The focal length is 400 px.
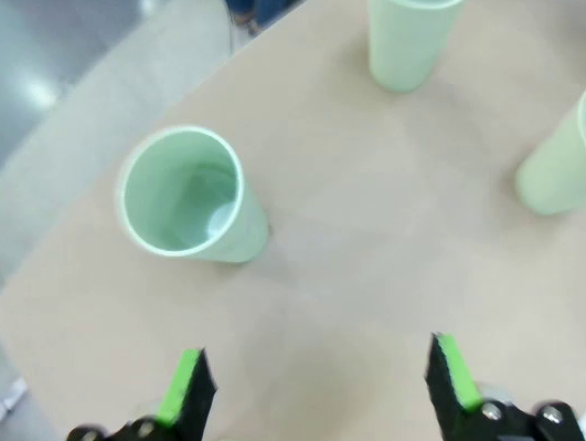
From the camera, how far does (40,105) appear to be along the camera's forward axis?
5.245 ft

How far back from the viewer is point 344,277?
393 millimetres

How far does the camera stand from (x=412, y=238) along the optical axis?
15.47 inches

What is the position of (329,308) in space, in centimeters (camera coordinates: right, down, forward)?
(3.6, 8.7, 38.9)

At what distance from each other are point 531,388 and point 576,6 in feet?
1.737

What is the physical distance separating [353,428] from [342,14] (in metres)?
0.470

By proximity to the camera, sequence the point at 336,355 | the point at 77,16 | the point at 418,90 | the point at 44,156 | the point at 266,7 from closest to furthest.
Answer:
the point at 336,355, the point at 418,90, the point at 266,7, the point at 44,156, the point at 77,16

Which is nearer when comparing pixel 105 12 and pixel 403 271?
pixel 403 271

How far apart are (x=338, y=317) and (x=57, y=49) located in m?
2.022

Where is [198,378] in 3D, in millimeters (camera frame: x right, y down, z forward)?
(-31, 51, 121)

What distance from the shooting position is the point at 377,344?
377mm

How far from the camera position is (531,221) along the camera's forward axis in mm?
382

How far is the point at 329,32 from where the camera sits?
44.7 cm

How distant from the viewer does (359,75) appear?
17.01 inches

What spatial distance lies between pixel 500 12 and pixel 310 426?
1.804 ft

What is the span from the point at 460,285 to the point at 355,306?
11.0cm

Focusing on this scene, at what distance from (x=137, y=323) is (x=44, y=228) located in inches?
54.08

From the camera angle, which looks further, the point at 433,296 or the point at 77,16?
the point at 77,16

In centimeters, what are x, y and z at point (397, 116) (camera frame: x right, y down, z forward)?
(11.4, -11.3, 41.8)

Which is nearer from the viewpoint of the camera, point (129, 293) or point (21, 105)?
point (129, 293)

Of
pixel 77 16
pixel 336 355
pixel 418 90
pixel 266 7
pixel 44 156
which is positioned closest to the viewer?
pixel 336 355

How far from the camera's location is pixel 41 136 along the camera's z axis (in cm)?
155.9

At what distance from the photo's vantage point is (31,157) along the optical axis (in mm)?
1545
